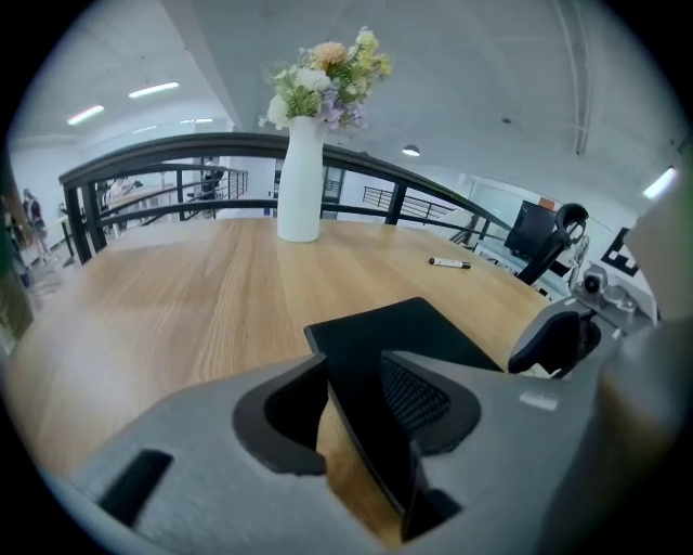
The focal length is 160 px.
What's the camera's distance to the point at (461,314)?
Approximately 21.5 cm
How far back from the lens is the point at (395,270)?
Approximately 30.0 cm
Please report the distance between the lens and the point at (377,372).
Approximately 11.0 cm
What distance separates the point at (399,184) from the camera?
Approximately 73.6 cm
camera to the point at (242,259) longer than camera to the point at (415,232)?
No
Could you tell me how far apart the point at (399,184) and the point at (415,232) really are?
Approximately 28.4 cm
If you stretched a string from the point at (461,314) straight to the point at (395,270), how long would it be?
Approximately 13.7 cm
